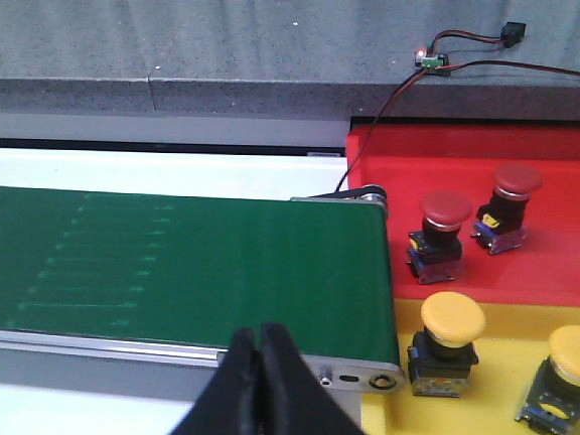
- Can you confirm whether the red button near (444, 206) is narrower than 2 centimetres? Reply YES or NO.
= NO
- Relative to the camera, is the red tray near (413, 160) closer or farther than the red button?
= farther
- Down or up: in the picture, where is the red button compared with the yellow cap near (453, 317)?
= up
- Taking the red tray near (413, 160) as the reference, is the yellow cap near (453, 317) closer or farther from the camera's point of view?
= closer
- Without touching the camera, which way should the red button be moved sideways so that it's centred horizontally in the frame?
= left
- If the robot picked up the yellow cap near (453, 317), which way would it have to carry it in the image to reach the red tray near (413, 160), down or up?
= up
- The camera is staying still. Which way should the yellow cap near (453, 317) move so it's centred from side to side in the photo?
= left
